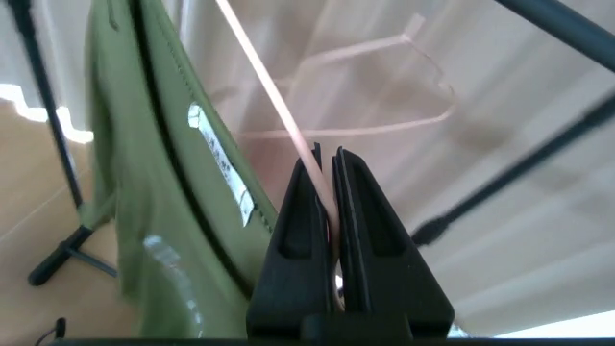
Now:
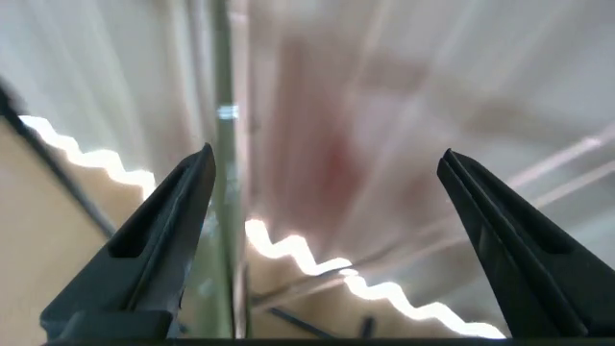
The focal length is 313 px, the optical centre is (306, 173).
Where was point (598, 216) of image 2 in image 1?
[466, 170]
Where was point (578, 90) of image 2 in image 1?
[446, 64]
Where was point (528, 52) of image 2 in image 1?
[416, 32]
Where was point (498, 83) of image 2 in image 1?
[399, 53]
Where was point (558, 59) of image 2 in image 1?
[434, 39]
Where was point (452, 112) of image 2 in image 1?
[370, 76]
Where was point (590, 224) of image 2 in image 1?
[462, 177]
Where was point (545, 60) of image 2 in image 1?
[426, 39]
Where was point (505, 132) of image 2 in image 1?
[405, 94]
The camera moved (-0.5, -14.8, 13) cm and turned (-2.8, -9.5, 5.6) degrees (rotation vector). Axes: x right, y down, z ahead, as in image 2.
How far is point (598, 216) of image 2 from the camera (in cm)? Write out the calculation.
Same point in image 1: (466, 170)
Lens distortion: small
Without the rotation = (466, 170) rotated by (2.8, 9.5, -5.6) degrees = (537, 133)
Parallax in y = 133 - 216 = -83 px
Pixels from centre = 133 - 173 = -40 px
Depth = (focal length * move down - pixels from centre * move ahead) / parallax = (313 * (-14.8) - (-40) * 13) / (-83) = (-4632.4 - (-520)) / (-83) = -4112.4 / (-83) = 49.5 cm
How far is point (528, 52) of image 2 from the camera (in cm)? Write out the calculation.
Same point in image 1: (416, 32)
Lens distortion: small
Without the rotation = (416, 32) rotated by (2.8, 9.5, -5.6) degrees = (465, -12)
Parallax in y = -12 - 52 = -64 px
Pixels from centre = -12 - 173 = -185 px
Depth = (focal length * move down - pixels from centre * move ahead) / parallax = (313 * (-14.8) - (-185) * 13) / (-64) = (-4632.4 - (-2405)) / (-64) = -2227.4 / (-64) = 34.8 cm
